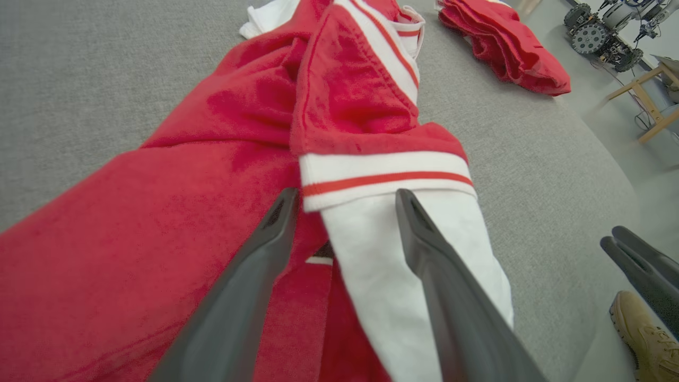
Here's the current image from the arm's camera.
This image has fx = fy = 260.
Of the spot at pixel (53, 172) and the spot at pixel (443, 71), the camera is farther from the spot at pixel (443, 71).
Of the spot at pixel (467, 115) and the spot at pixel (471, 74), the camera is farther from the spot at pixel (471, 74).
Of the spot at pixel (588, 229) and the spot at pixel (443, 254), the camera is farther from the spot at pixel (588, 229).
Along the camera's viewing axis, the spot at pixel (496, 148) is 23.5 cm out.
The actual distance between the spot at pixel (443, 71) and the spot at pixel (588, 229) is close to 21.4 cm.
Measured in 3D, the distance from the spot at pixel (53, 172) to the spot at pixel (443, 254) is 16.4 cm.
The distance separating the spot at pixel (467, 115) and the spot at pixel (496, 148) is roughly 4.0 cm.
